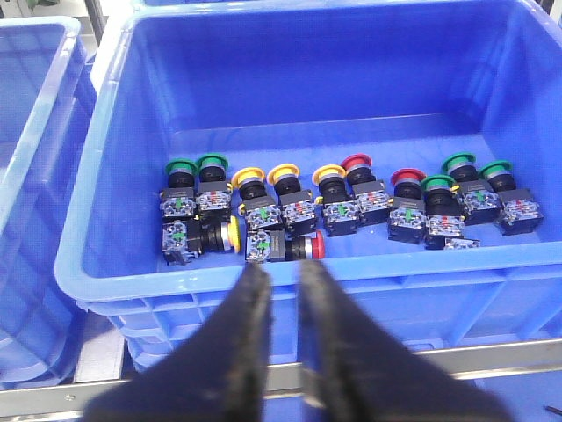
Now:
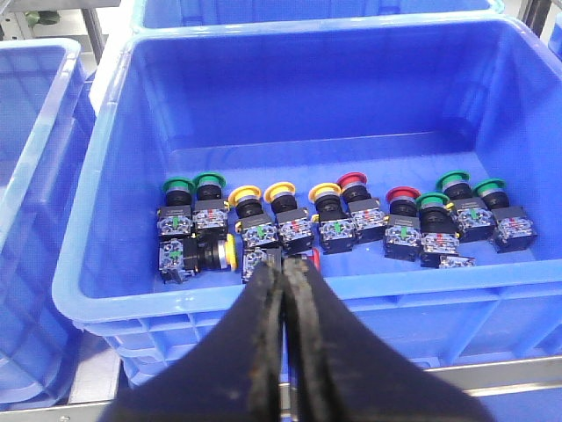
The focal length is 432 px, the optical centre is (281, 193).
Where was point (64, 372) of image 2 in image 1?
[69, 351]
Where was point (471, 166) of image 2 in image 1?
[478, 148]
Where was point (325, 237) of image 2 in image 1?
[329, 220]
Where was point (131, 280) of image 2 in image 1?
[134, 261]
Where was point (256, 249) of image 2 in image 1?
[260, 231]
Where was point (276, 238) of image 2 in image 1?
[279, 220]
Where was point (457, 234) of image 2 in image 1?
[462, 216]
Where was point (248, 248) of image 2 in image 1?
[251, 230]
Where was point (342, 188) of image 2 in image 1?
[346, 170]
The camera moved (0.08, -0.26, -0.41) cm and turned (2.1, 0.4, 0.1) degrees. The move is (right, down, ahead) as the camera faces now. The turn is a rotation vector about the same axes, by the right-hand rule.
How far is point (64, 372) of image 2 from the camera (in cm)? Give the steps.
In image 1: (69, 351)
Lens distortion: small
Without the rotation = (69, 351) rotated by (-2.1, -0.4, -0.1) degrees = (62, 370)
Shift in x = 62 - 64 = -2 px, too small to triangulate
Estimated depth ~ 35.8 cm
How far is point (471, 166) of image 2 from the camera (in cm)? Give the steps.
In image 1: (478, 148)
Lens distortion: small
Without the rotation = (478, 148) rotated by (-2.1, -0.4, -0.1) degrees = (474, 164)
Shift in x = 474 - 471 = 3 px, too small to triangulate
Estimated depth ~ 53.8 cm
